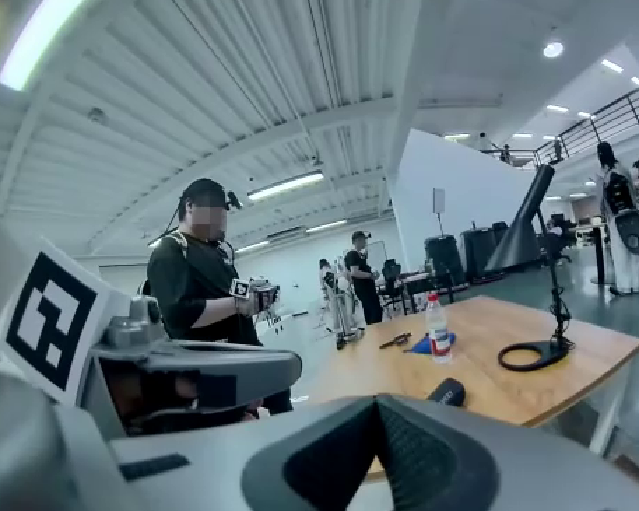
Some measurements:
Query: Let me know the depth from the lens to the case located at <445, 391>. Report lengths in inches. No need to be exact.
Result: The depth is 13 in.
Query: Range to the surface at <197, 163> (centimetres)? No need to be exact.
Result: I'd say 268 cm.
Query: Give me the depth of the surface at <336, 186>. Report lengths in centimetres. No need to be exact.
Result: 408 cm or so.
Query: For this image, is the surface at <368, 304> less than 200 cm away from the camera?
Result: No
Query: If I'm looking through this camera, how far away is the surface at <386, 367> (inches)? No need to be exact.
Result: Approximately 25 in.
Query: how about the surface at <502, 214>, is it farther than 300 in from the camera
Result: No
